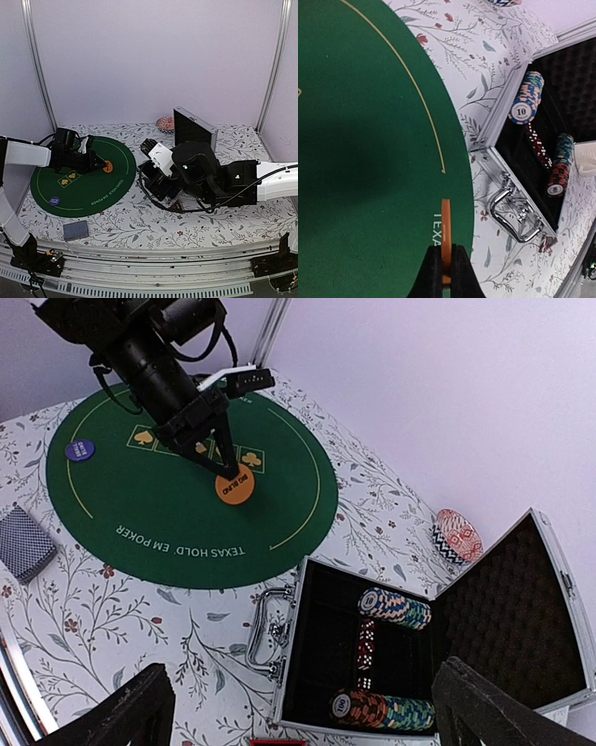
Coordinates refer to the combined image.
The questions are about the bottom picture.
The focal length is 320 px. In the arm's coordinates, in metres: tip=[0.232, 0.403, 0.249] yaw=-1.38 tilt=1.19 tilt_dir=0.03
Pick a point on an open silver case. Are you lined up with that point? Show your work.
Open silver case: at (521, 604)
Going straight down, the gripper lands at: (217, 724)
Gap right in the picture ≈ 0.278 m
Gap up in the picture ≈ 0.085 m
Picture right, in the arm's axes = (cos(yaw), sin(yaw)) = (cos(-1.38), sin(-1.38)) = (0.190, -0.982)
Picture up, in the arm's axes = (-sin(yaw), cos(yaw)) = (0.982, 0.190)
Move = gap right × picture right + gap up × picture up = 0.278 × (0.190, -0.982) + 0.085 × (0.982, 0.190) = (0.136, -0.257) m
Target = tip + move = (0.232, 0.403) + (0.136, -0.257) = (0.368, 0.146) m
Distance to move = √(0.136² + (-0.257)²) = 0.291 m
Lined up (within 0.02 m)? 0.291 ≥ 0.02, so no
